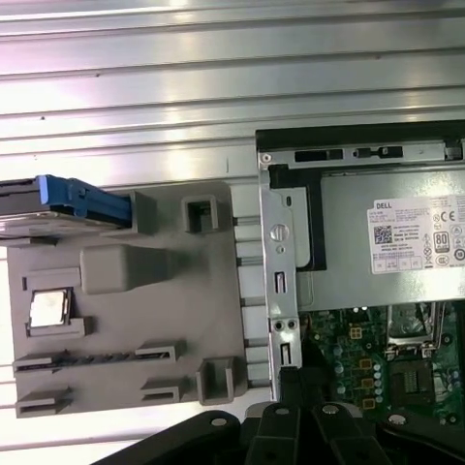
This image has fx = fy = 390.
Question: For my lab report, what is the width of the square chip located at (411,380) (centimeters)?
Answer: Around 4.0 cm

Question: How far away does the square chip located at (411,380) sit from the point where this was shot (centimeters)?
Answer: Around 35.8 cm

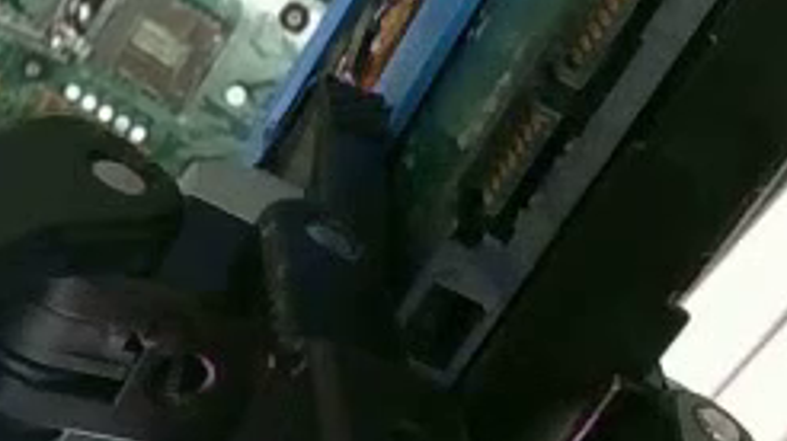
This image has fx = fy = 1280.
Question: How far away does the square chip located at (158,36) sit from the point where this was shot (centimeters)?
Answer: Around 48.4 cm

